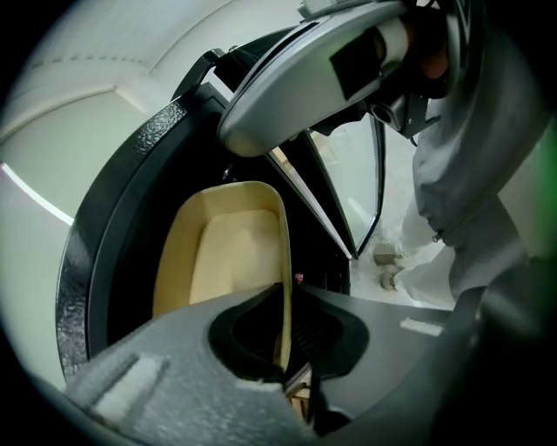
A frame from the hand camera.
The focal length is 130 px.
So which is further, point <392, 202> or point <385, 258>?
Point <392, 202>.
distance from camera to point <363, 277> in inches? Round it.
About 30 inches.
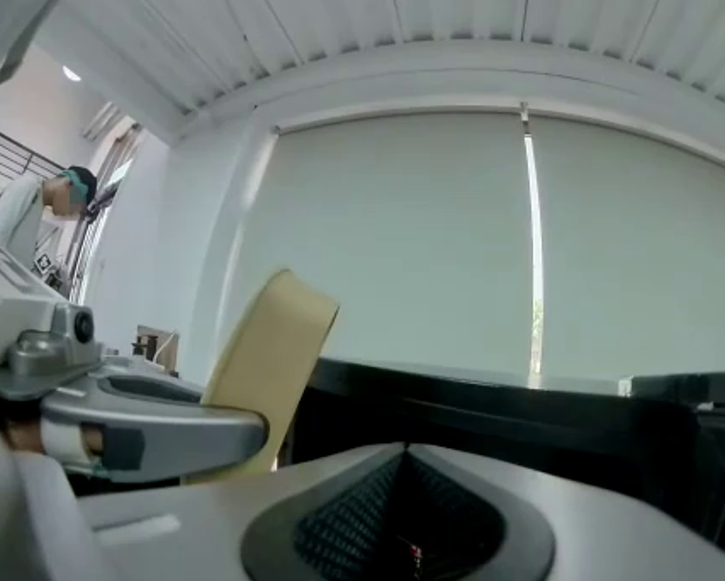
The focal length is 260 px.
So which is further, point <540, 366> or the container near <267, 359>?
Point <540, 366>.
distance from camera to point <520, 179> in inches? Round it.
About 45 inches.
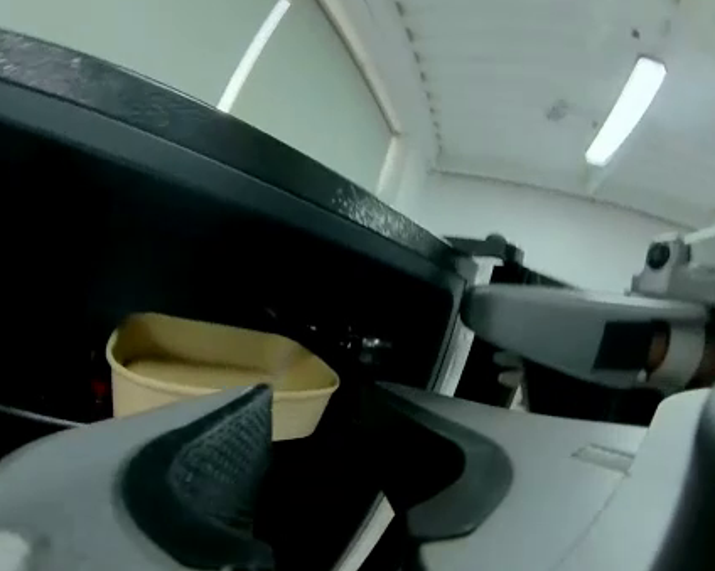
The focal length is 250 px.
So which is further, point <182, 51> or point <473, 91>?
Point <473, 91>.
distance from camera to point <304, 224> in inches? Round it.
About 4 inches.
